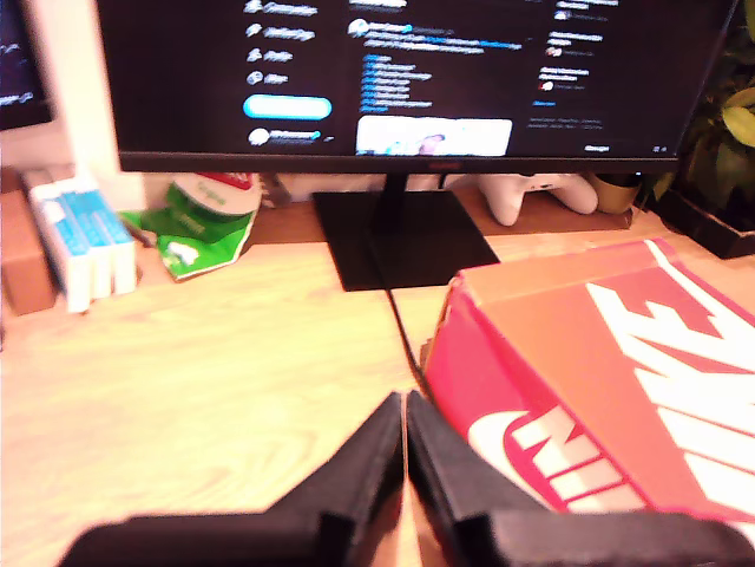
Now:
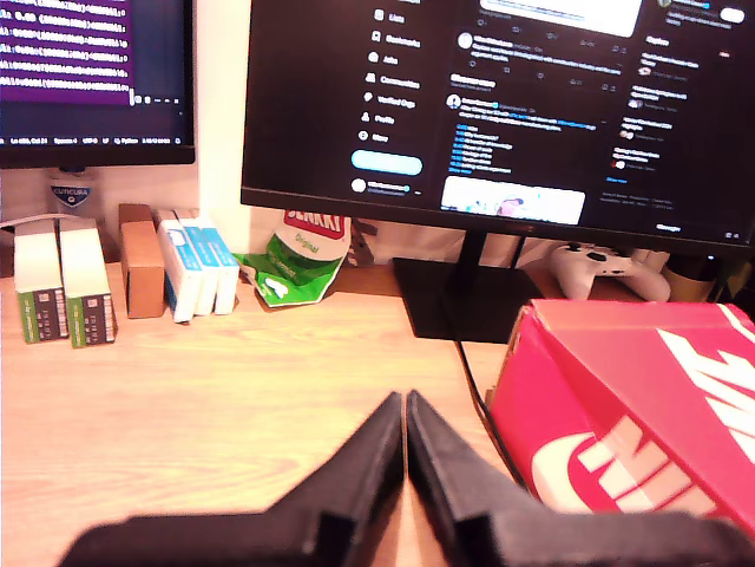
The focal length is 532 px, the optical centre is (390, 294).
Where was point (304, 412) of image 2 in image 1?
[232, 407]
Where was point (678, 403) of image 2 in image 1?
[607, 380]
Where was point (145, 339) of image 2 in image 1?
[38, 342]
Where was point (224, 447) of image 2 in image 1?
[147, 465]
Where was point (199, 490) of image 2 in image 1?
hidden
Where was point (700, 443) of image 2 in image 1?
[627, 428]
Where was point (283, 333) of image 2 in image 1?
[199, 310]
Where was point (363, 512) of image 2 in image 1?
on the gripper
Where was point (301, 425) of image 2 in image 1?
[229, 424]
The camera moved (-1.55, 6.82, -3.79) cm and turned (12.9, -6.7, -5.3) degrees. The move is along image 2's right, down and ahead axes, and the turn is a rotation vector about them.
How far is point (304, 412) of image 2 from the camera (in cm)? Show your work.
Same point in image 1: (232, 407)
Lens distortion: small
Without the rotation = (232, 407) rotated by (-12.9, 6.7, 5.3) degrees = (273, 522)
Parallax in y = 522 - 412 = 110 px
Pixels from centre = 522 - 294 = 228 px
Depth = (focal length * move down - pixels from centre * move ahead) / parallax = (532 * 6.82 - 228 * (-3.79)) / 110 = (3628.24 - (-864.12)) / 110 = 4492.36 / 110 = 40.8 cm
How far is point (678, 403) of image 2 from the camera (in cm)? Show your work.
Same point in image 1: (607, 380)
Lens distortion: small
Without the rotation = (607, 380) rotated by (-12.9, 6.7, 5.3) degrees = (687, 545)
Parallax in y = 545 - 403 = 142 px
Pixels from centre = 545 - 294 = 251 px
Depth = (focal length * move down - pixels from centre * move ahead) / parallax = (532 * 6.82 - 251 * (-3.79)) / 142 = (3628.24 - (-951.29)) / 142 = 4579.53 / 142 = 32.3 cm
